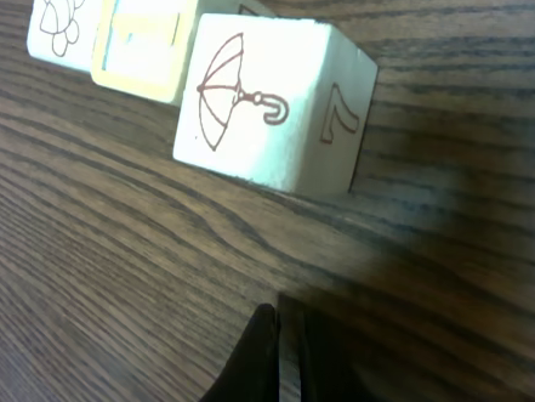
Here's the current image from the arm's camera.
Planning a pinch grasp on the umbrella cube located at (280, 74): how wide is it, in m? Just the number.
0.039
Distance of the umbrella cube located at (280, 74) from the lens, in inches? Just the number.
2.7
